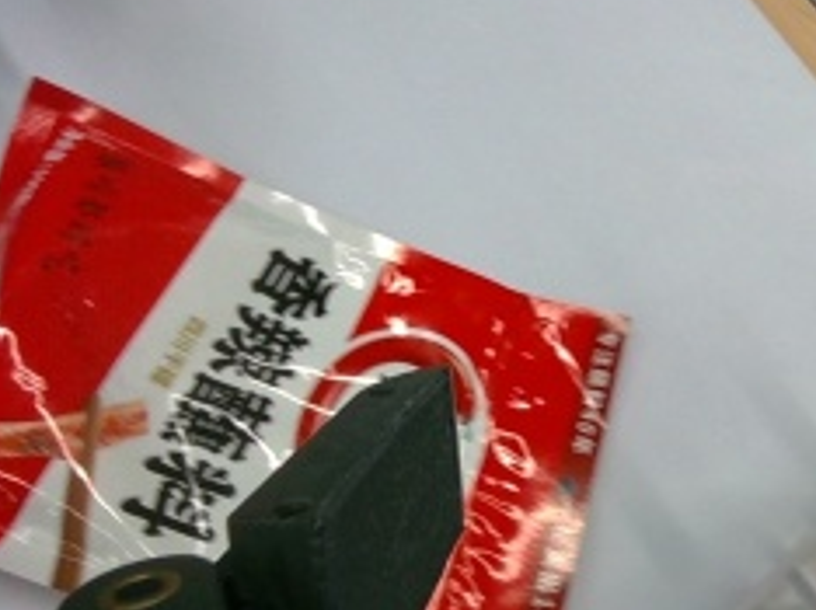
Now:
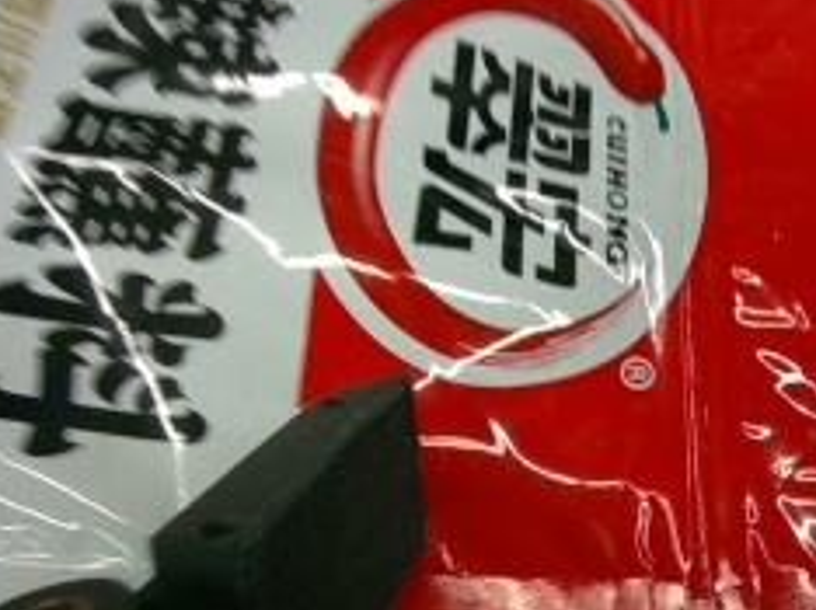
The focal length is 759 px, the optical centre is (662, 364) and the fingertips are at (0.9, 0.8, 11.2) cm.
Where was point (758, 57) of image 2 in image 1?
[526, 411]
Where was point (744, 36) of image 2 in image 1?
[523, 399]
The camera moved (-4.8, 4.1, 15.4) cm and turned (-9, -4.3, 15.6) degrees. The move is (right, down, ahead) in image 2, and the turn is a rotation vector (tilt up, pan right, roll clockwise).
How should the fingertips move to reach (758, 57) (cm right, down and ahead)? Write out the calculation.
Same point in image 1: (526, 411)
Lens distortion: small
Without the rotation = (526, 411) rotated by (9, 4.3, -15.6) degrees = (585, 320)
Disparity in y = 320 - 57 = 263 px
Pixels from centre = 320 - 364 = -44 px
Depth = (focal length * move down - pixels from centre * move ahead) / disparity = (759 * 4.1 - (-44) * 15.4) / 263 = (3111.9 - (-677.6)) / 263 = 3789.5 / 263 = 14.4 cm
Right of the camera = (x - centre x) * depth / focal length = (758 - 662) * 14.4 / 759 = 1.8 cm
Down from the camera = (y - centre y) * depth / focal length = (57 - 364) * 14.4 / 759 = -5.8 cm
Offset = (right, down, depth) - fingertips = (1.8, -5.8, 14.4) - (0.9, 0.8, 11.2) = (0.9, -6.6, 3.2) cm
Between the fingers? no
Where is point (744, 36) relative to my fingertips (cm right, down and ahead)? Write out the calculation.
Same point in image 1: (523, 399)
Lens distortion: small
Without the rotation = (523, 399) rotated by (9, 4.3, -15.6) degrees = (579, 309)
Disparity in y = 309 - 36 = 273 px
Pixels from centre = 309 - 364 = -55 px
Depth = (focal length * move down - pixels from centre * move ahead) / disparity = (759 * 4.1 - (-55) * 15.4) / 273 = (3111.9 - (-847)) / 273 = 3958.9 / 273 = 14.5 cm
Right of the camera = (x - centre x) * depth / focal length = (744 - 662) * 14.5 / 759 = 1.6 cm
Down from the camera = (y - centre y) * depth / focal length = (36 - 364) * 14.5 / 759 = -6.3 cm
Offset = (right, down, depth) - fingertips = (1.6, -6.3, 14.5) - (0.9, 0.8, 11.2) = (0.7, -7.1, 3.3) cm
Between the fingers? no
